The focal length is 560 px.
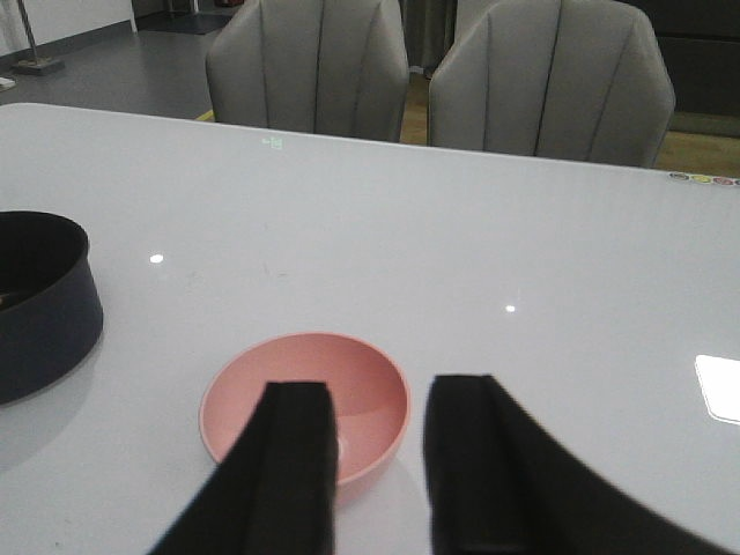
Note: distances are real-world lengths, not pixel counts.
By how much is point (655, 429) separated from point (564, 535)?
0.416 metres

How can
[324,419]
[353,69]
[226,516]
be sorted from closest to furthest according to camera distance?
[226,516] → [324,419] → [353,69]

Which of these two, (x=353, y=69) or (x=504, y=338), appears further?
(x=353, y=69)

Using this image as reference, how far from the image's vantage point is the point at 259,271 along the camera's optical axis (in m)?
0.599

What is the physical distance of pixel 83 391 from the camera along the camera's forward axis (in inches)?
17.93

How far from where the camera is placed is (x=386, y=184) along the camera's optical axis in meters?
0.774

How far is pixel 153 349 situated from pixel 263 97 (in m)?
0.897

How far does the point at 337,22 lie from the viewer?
123.3 centimetres

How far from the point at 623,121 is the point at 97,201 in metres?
0.924

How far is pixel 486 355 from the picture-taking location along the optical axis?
19.21 inches

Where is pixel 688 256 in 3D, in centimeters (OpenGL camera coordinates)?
(33.7, 1.0, -61.4)

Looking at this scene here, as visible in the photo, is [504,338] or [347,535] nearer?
[347,535]

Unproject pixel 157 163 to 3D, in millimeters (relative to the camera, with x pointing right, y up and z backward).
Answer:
(-325, 152, -853)

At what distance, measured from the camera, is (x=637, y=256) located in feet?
2.017

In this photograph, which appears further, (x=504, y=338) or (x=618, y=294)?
(x=618, y=294)

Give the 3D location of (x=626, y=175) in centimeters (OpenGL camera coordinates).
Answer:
(34.3, 12.3, -78.0)

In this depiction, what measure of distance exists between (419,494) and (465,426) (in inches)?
12.08

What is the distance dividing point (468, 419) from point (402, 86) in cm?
112.7

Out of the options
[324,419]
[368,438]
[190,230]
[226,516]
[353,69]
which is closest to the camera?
[226,516]

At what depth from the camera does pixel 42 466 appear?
0.397 metres

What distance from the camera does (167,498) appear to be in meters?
0.375

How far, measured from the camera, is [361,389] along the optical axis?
1.314 ft

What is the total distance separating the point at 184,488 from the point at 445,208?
451mm
